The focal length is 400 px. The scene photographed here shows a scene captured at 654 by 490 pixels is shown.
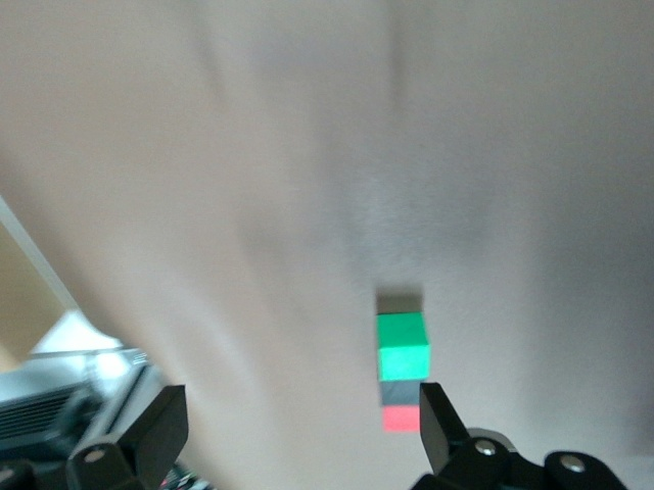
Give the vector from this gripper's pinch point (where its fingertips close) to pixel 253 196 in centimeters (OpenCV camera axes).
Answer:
(-3.8, -9.2, 9.0)

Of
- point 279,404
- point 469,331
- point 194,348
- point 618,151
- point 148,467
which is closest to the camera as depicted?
point 148,467

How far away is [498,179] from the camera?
23.8 cm

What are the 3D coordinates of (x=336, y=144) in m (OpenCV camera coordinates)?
(0.004, -0.060, 0.232)

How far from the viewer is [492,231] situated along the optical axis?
0.846 ft

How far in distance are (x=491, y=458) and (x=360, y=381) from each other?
0.261 metres

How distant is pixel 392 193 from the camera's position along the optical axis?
24.8 centimetres

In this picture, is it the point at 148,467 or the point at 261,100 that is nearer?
the point at 148,467

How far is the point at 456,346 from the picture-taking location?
12.55 inches

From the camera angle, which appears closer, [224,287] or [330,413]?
[224,287]

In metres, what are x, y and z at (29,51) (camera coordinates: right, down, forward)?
(-0.163, -0.106, 0.213)

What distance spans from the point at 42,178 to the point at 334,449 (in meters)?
0.362

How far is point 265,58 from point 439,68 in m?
0.092

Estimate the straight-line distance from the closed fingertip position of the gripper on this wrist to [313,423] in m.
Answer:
0.257

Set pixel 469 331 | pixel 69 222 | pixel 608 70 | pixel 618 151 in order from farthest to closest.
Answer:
pixel 469 331, pixel 69 222, pixel 618 151, pixel 608 70

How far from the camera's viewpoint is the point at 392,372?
0.963 feet

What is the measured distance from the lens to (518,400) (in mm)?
353

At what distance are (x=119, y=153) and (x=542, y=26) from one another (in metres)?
0.245

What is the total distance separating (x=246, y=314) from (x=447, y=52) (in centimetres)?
22.7

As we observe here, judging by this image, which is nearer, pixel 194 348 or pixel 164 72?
pixel 164 72

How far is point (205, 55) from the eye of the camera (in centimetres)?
20.9

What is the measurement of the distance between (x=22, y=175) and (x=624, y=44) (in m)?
0.355

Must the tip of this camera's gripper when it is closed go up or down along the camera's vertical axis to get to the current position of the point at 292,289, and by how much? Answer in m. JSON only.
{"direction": "up", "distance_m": 0.028}

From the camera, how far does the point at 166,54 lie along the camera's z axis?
210mm

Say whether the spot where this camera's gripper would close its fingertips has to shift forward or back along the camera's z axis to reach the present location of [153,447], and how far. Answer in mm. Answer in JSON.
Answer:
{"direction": "back", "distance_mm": 43}

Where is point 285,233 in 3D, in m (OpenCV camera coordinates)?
(-0.030, -0.009, 0.268)

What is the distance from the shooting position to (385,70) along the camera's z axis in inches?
8.21
